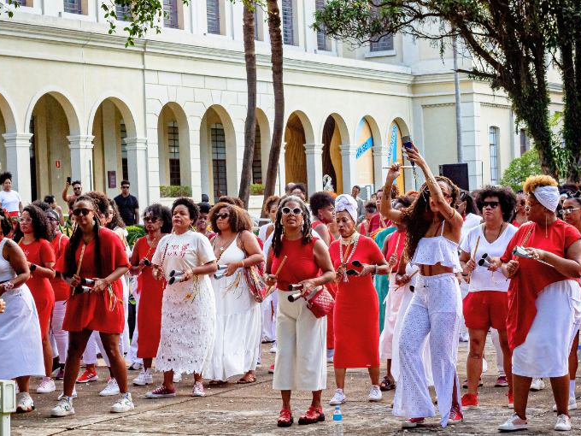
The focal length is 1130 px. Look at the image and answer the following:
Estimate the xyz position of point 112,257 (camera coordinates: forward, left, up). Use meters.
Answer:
(9.05, 1.41, -0.32)

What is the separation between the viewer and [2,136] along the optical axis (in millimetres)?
27492

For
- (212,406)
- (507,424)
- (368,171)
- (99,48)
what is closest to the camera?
(507,424)

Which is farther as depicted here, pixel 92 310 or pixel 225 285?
pixel 225 285

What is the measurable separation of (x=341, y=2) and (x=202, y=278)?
14148mm

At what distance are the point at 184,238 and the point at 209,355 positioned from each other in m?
1.09

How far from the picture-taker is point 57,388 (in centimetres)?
1036

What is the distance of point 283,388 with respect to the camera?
26.5 ft

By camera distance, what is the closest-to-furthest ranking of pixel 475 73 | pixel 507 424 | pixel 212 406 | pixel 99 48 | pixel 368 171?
pixel 507 424 < pixel 212 406 < pixel 475 73 < pixel 99 48 < pixel 368 171

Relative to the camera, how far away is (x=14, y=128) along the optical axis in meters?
25.1

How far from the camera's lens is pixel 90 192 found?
1067 centimetres

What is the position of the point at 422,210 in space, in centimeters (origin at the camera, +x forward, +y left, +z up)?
(772, -91, 5)

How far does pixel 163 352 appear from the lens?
977 centimetres

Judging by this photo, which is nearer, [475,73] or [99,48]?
[475,73]

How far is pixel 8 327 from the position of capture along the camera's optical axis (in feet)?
27.8

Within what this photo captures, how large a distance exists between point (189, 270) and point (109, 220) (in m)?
1.29

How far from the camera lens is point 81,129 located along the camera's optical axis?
87.1ft

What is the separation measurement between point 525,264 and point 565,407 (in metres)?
0.99

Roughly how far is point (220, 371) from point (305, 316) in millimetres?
2311

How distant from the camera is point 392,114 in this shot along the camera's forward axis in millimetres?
35841

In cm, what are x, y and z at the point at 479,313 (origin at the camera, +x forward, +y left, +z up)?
(841, -142, -72)

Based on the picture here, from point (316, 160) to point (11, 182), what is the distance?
39.3 ft

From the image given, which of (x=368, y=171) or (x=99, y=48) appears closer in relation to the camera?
(x=99, y=48)
